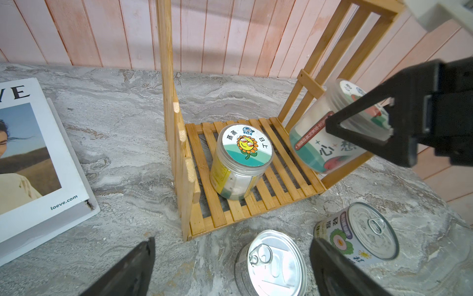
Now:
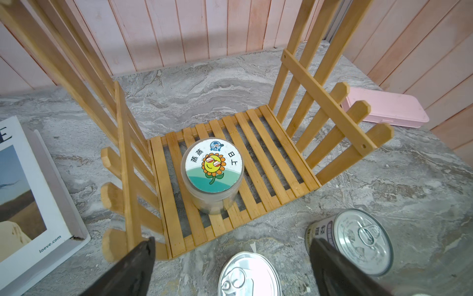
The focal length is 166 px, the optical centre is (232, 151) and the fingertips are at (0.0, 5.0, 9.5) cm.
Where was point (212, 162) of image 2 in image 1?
[246, 142]
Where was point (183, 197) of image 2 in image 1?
[203, 182]
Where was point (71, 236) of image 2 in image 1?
[86, 199]
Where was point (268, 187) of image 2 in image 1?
[281, 184]
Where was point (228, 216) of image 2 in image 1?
[246, 204]
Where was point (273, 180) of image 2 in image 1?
[285, 179]
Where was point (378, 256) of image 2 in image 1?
[386, 244]
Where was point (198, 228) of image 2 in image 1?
[218, 211]
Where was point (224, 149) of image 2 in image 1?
[255, 134]
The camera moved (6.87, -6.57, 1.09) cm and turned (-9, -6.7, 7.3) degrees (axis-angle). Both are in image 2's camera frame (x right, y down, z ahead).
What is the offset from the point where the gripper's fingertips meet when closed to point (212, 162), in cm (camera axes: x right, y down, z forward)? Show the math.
Match in image 1: (246, 142)
Lens distortion: small
With the camera's turn undone = (246, 142) rotated by (9, 6.7, -7.3) degrees = (263, 112)
Disparity in x = 263 − 212 = 51 px
Pixels from centre = 263 − 232 = 31 px
Depth = (focal length × move right − pixels from centre × move ahead) ÷ disparity = (166 × 6.87 − 31 × 1.09) ÷ 51 = (1140.42 − 33.79) ÷ 51 = 1106.63 ÷ 51 = 21.7 cm
Right of the camera = (x − centre x) × depth ÷ focal length = (212 − 232) × 21.7 ÷ 166 = -2.6 cm
Down from the camera = (y − centre y) × depth ÷ focal length = (162 − 151) × 21.7 ÷ 166 = 1.4 cm
From the fingertips = (right, down, depth) − fingertips = (-2.6, 1.4, 21.7) − (0.0, 5.0, 9.5) = (-2.6, -3.6, 12.2) cm
Between the fingers? no
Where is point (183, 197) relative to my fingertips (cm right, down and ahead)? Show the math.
Match in image 1: (203, 182)
Lens distortion: small
With the camera's turn undone = (203, 182) rotated by (9, 6.7, -7.3) degrees = (225, 157)
Disparity in x = 225 − 183 = 42 px
Pixels from centre = 225 − 232 = -7 px
Depth = (focal length × move right − pixels from centre × move ahead) ÷ disparity = (166 × 6.87 − (-7) × 1.09) ÷ 42 = (1140.42 − (-7.63)) ÷ 42 = 1148.05 ÷ 42 = 27.3 cm
Right of the camera ≈ -8.1 cm
Down from the camera ≈ 7.2 cm
From the fingertips = (right, down, depth) − fingertips = (-8.1, 7.2, 27.3) − (0.0, 5.0, 9.5) = (-8.1, 2.2, 17.8) cm
Between the fingers? no
